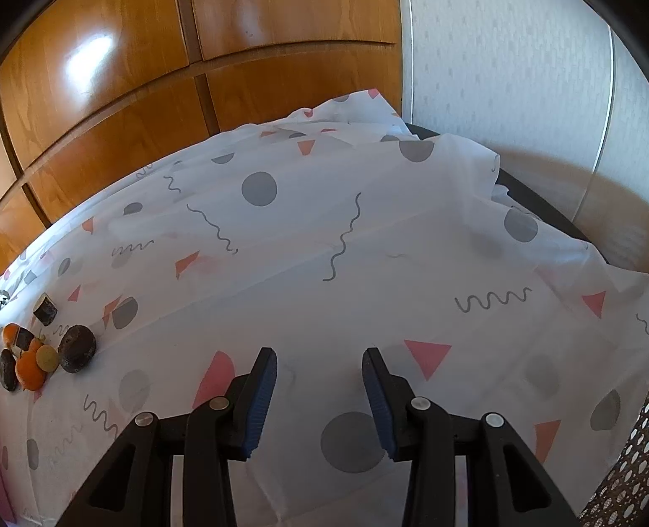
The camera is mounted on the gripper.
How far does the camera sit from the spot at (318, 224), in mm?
Roughly 207 mm.
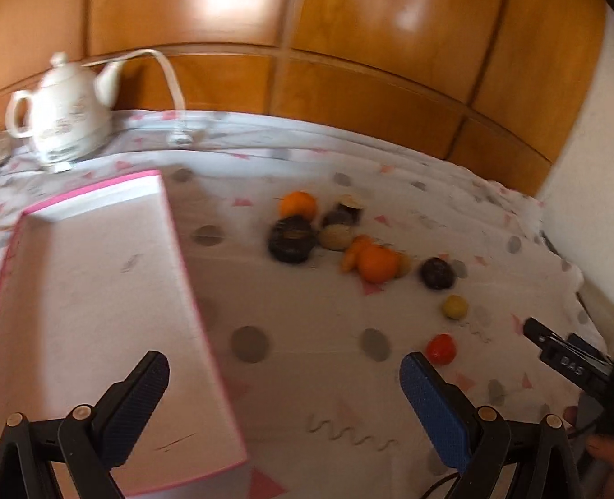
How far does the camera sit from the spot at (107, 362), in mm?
Roughly 146 mm.
